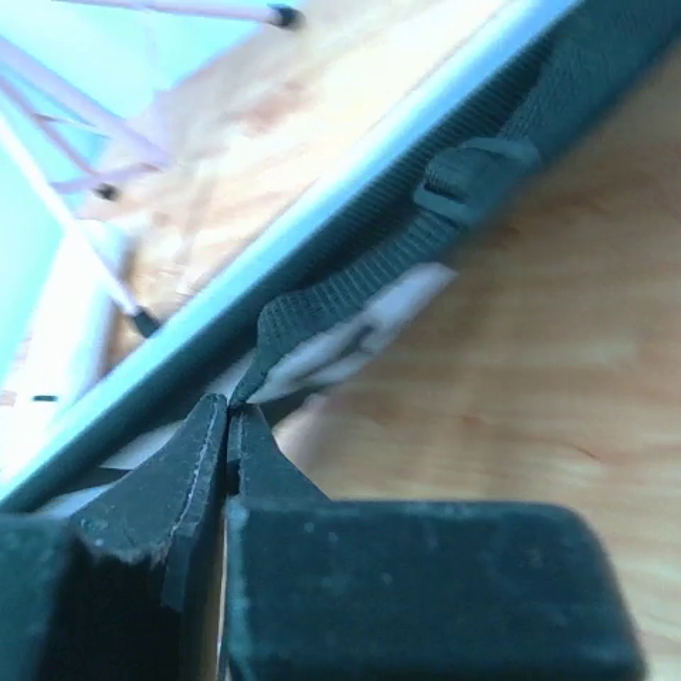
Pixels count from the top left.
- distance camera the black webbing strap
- I'd estimate 0.163 meters.
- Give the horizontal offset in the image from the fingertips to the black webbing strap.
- 0.091 meters right, roughly.
